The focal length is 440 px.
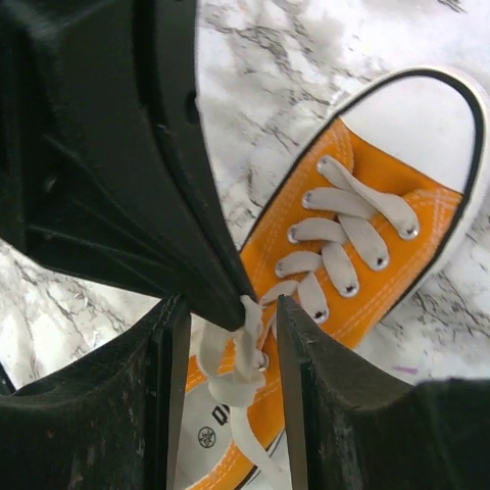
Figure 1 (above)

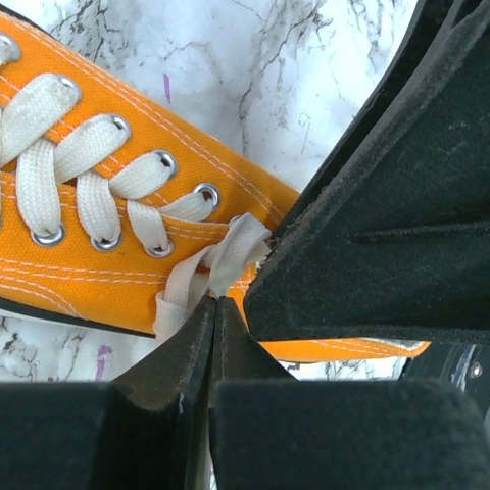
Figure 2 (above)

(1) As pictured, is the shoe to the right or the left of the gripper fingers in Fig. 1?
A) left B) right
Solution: B)
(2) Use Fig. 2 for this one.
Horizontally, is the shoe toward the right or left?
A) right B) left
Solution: B)
